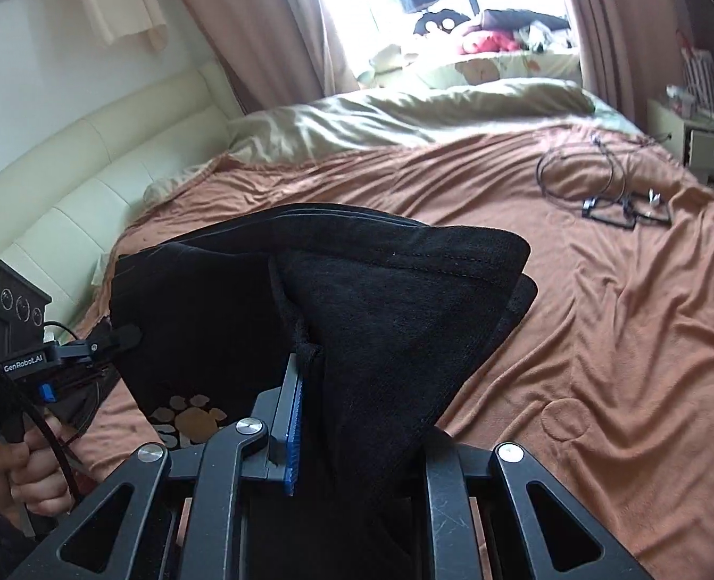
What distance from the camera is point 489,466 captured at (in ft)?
0.235

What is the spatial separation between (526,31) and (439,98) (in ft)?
2.829

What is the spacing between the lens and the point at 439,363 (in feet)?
0.306

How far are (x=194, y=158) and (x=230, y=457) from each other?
5.464 feet

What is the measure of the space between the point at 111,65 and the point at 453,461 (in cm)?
191.4

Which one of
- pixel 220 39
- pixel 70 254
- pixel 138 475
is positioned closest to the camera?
pixel 138 475

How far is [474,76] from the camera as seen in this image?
4.300 feet

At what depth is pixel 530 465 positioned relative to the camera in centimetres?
6.8

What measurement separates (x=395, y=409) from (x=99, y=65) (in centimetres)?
187.0

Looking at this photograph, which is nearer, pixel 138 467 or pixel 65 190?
pixel 138 467

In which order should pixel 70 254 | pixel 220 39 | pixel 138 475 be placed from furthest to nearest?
1. pixel 220 39
2. pixel 70 254
3. pixel 138 475

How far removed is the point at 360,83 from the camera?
145.1cm

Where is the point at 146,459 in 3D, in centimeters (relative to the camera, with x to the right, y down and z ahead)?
(-5.0, 4.2, 6.4)

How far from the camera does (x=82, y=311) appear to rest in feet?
2.792

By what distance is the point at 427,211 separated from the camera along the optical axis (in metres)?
0.628

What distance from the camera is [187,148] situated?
1.387 m

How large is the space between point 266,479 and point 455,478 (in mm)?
43

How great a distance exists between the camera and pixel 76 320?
829 millimetres

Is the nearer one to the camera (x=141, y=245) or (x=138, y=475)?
(x=138, y=475)

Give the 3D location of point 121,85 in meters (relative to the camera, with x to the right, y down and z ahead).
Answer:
(-1.110, -0.990, 1.128)

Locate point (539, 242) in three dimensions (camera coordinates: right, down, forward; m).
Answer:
(0.295, -0.074, 0.491)

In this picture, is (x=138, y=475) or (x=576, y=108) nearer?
(x=138, y=475)

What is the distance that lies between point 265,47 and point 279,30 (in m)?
0.113
